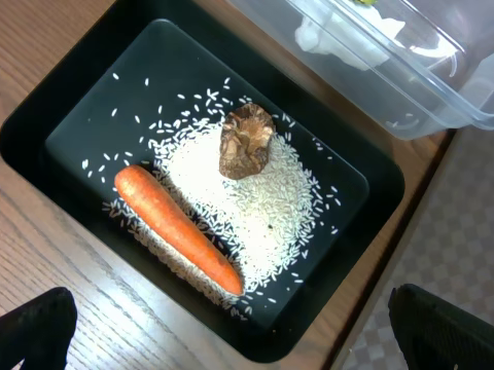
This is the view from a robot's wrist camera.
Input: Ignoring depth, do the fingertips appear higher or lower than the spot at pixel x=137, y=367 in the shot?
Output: Higher.
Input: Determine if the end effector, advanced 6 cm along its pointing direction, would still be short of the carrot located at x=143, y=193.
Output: Yes.
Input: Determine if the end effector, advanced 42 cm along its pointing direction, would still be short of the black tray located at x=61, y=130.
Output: No.
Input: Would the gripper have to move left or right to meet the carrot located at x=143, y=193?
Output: Left.
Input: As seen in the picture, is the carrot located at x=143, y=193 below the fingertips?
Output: No.
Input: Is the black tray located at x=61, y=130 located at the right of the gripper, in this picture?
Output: No.
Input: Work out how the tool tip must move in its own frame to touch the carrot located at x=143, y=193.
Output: 6.8 cm to the left / 4.5 cm down / 15.3 cm forward.
